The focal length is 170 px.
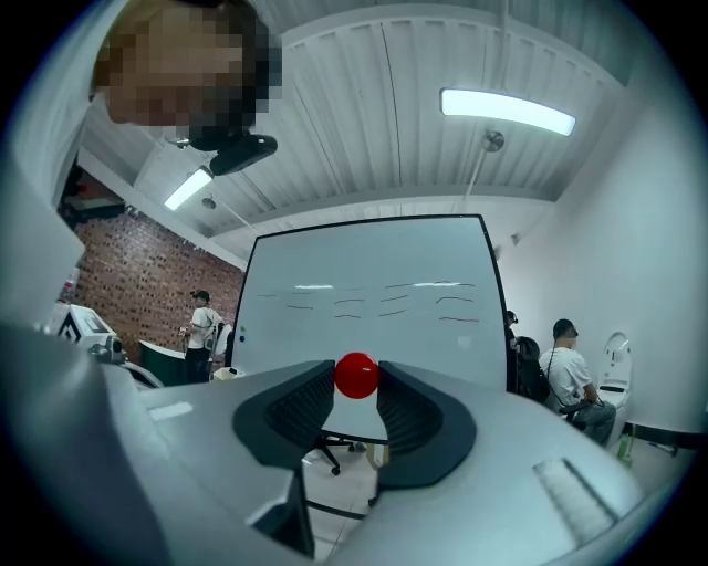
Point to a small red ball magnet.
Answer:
(357, 376)

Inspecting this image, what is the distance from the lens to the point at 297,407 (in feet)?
0.20

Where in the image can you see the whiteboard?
[376, 310]

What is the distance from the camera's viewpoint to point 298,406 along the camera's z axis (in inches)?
2.44
